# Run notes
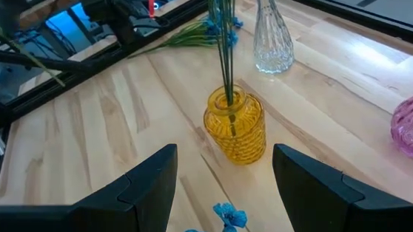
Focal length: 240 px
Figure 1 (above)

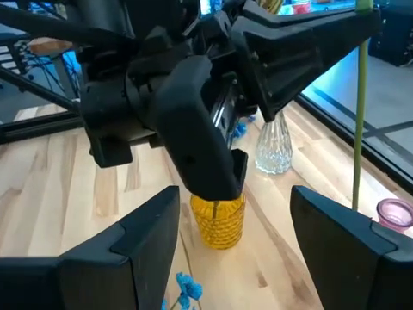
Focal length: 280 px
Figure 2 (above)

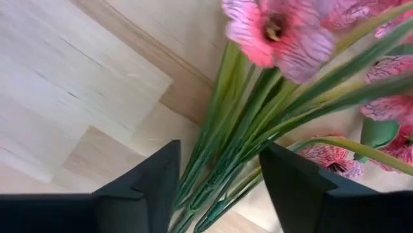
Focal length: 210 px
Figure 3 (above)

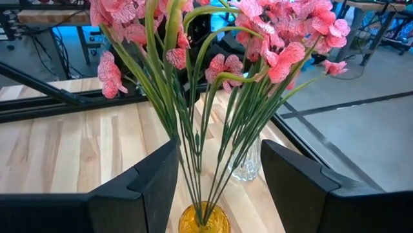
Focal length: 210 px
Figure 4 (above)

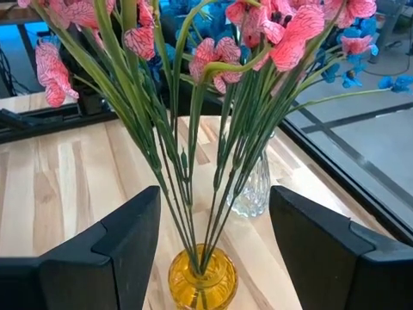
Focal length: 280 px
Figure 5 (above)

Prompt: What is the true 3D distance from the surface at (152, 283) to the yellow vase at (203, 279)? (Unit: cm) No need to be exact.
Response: About 11 centimeters.

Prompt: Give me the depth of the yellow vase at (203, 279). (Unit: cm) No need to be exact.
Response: About 28 centimeters.

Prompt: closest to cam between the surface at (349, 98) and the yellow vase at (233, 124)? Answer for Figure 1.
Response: The yellow vase at (233, 124).

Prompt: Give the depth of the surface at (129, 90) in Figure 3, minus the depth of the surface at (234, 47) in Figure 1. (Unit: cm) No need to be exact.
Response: -39 centimeters.

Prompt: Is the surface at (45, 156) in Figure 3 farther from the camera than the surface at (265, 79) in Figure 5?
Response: No.

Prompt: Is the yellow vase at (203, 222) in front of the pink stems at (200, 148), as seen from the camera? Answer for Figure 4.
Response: No.

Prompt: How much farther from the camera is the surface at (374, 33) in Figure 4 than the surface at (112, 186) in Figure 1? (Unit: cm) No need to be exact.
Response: 289 centimeters.

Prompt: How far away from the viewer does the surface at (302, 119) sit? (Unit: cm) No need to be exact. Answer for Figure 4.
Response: About 199 centimeters.

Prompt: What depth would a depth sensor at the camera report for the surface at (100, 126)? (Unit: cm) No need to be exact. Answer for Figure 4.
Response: About 54 centimeters.

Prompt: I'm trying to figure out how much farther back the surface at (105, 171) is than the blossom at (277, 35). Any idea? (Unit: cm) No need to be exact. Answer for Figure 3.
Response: About 4 centimeters.

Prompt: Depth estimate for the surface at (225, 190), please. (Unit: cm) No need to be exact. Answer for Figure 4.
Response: About 42 centimeters.

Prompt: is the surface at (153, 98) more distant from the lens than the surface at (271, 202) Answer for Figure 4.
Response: No.

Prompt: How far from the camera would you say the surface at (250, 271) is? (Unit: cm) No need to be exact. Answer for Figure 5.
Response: About 38 centimeters.

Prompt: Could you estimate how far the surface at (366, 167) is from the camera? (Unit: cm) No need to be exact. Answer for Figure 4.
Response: About 158 centimeters.

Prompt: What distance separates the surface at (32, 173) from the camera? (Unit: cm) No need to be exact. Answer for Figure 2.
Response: About 57 centimeters.

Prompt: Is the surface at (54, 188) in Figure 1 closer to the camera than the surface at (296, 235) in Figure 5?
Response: No.

